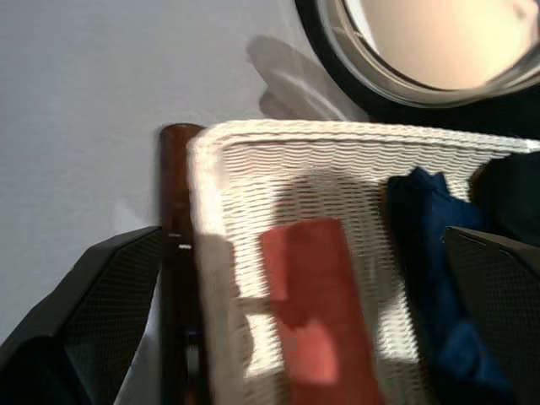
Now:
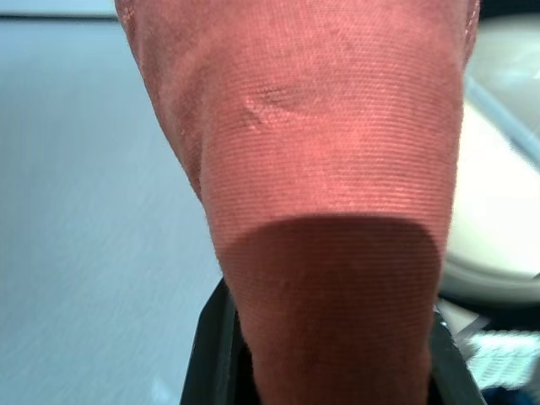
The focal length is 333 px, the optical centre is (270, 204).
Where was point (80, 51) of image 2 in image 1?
out of view
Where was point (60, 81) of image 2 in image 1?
out of view
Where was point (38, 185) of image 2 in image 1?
out of view
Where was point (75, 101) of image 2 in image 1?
out of view
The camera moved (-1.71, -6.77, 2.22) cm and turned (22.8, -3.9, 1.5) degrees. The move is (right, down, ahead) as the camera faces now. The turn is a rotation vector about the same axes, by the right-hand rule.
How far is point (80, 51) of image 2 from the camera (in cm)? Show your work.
Match in image 1: out of view, so can't triangulate
Depth ≈ 125.2 cm
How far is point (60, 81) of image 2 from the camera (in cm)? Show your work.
Match in image 1: out of view, so can't triangulate
Depth ≈ 111.9 cm
